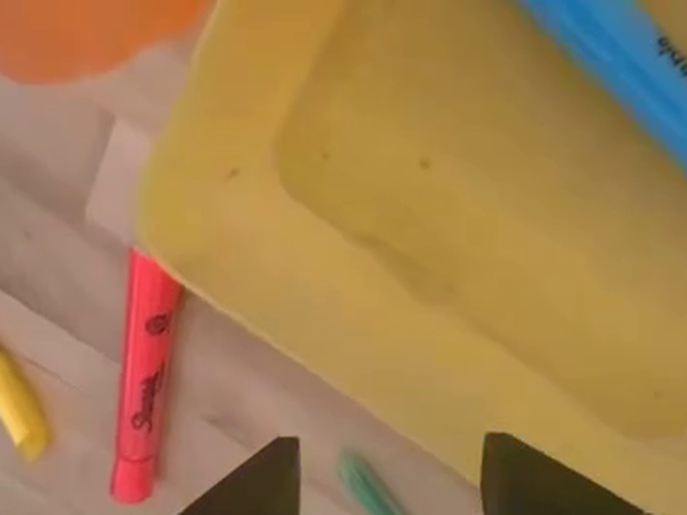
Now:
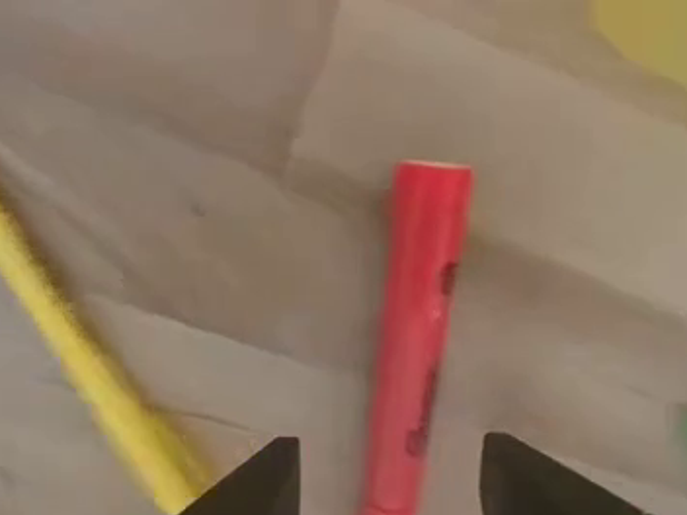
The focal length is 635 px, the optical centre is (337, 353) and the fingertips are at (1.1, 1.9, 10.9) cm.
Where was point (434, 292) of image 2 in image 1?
[144, 331]
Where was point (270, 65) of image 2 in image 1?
[72, 158]
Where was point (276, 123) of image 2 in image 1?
[76, 194]
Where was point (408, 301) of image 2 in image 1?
[132, 332]
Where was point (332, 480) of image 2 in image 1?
[111, 428]
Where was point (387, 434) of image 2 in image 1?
[125, 410]
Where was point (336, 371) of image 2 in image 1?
[109, 360]
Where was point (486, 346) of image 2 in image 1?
[213, 369]
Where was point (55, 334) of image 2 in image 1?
out of view
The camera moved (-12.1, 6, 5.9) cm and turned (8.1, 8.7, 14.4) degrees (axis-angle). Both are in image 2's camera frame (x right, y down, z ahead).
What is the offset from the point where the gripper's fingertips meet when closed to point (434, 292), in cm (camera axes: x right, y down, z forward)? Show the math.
Same point in image 1: (144, 331)
Lens distortion: small
Without the rotation = (144, 331) rotated by (-8.1, -8.7, -14.4) degrees = (43, 487)
Parallax in x = 43 − 434 = -391 px
Pixels from centre = 43 − 337 = -294 px
Depth = (focal length × move right − pixels from centre × move ahead) / parallax = (635 × (-12.1) − (-294) × 5.9) / (-391) = (-7683.5 − (-1734.6)) / (-391) = -5948.9 / (-391) = 15.2 cm
Right of the camera = (x − centre x) × depth / focal length = (434 − 337) × 15.2 / 635 = 2.3 cm
Down from the camera = (y − centre y) × depth / focal length = (292 − 353) × 15.2 / 635 = -1.5 cm
Offset = (right, down, depth) − fingertips = (2.3, -1.5, 15.2) − (1.1, 1.9, 10.9) = (1.2, -3.4, 4.3) cm
Between the fingers? no
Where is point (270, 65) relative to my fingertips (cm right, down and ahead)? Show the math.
Same point in image 1: (72, 158)
Lens distortion: small
Without the rotation = (72, 158) rotated by (-8.1, -8.7, -14.4) degrees = (-73, 327)
Parallax in x = -73 − 270 = -343 px
Pixels from centre = -73 − 337 = -410 px
Depth = (focal length × move right − pixels from centre × move ahead) / parallax = (635 × (-12.1) − (-410) × 5.9) / (-343) = (-7683.5 − (-2419)) / (-343) = -5264.5 / (-343) = 15.3 cm
Right of the camera = (x − centre x) × depth / focal length = (270 − 337) × 15.3 / 635 = -1.6 cm
Down from the camera = (y − centre y) × depth / focal length = (65 − 353) × 15.3 / 635 = -6.9 cm
Offset = (right, down, depth) − fingertips = (-1.6, -6.9, 15.3) − (1.1, 1.9, 10.9) = (-2.7, -8.8, 4.4) cm
Between the fingers? no
